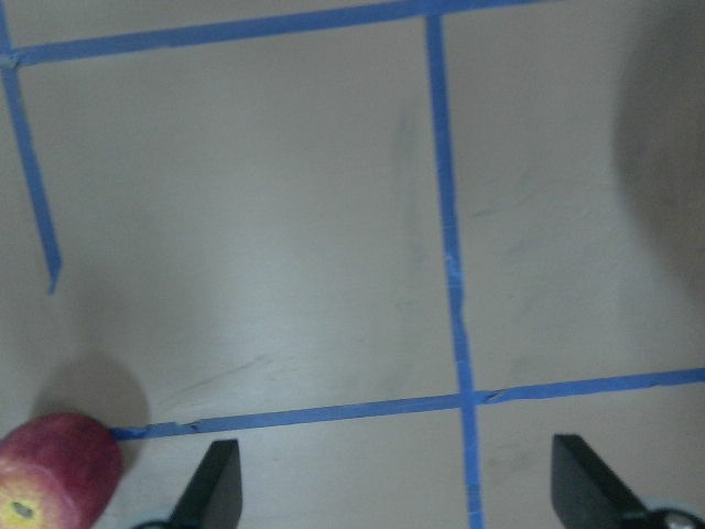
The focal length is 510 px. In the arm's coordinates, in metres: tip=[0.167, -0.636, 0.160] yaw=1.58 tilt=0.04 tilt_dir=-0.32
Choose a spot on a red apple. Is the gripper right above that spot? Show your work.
Red apple: at (60, 460)
Where the gripper would land: (377, 320)
Offset right in the image ≈ -0.183 m
Offset up in the image ≈ -0.066 m
Image right, in the arm's axes = (cos(yaw), sin(yaw)) = (cos(1.58), sin(1.58)) = (-0.009, 1.000)
Image up, in the arm's axes = (-sin(yaw), cos(yaw)) = (-1.000, -0.009)
Move = offset right · image right + offset up · image up = -0.183 · (-0.009, 1.000) + (-0.066) · (-1.000, -0.009) = (0.068, -0.182) m
Target = tip + move = (0.167, -0.636) + (0.068, -0.182) = (0.235, -0.818) m
Length of the move = √(0.068² + (-0.182)²) = 0.194 m
Lined up (within 0.02 m)? 0.194 ≥ 0.02, so no
